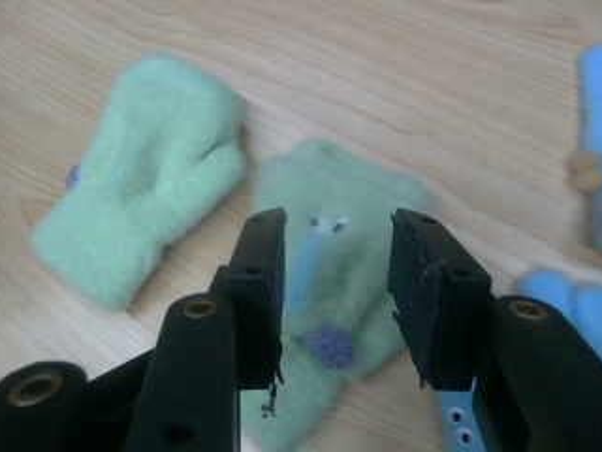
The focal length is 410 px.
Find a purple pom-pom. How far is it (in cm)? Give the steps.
Location: (330, 343)
Endpoints: (318, 360), (346, 332)
Size in pixels = √((346 - 318)² + (360 - 332)²) = 40 px
Physical size ≈ 1.5 cm
Depth = focal length · physical size / size in pixels = 410 · 1.5 / 40 = 15.4 cm
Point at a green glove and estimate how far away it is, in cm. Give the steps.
Location: (162, 166)
Endpoints: (86, 295), (208, 76)
Size in pixels = √((208 - 86)² + (295 - 76)²) = 251 px
Physical size ≈ 10.7 cm
Depth = focal length · physical size / size in pixels = 410 · 10.7 / 251 = 17.5 cm
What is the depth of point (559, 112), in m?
0.185
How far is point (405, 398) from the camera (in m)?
0.155
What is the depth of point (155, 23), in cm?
23.3
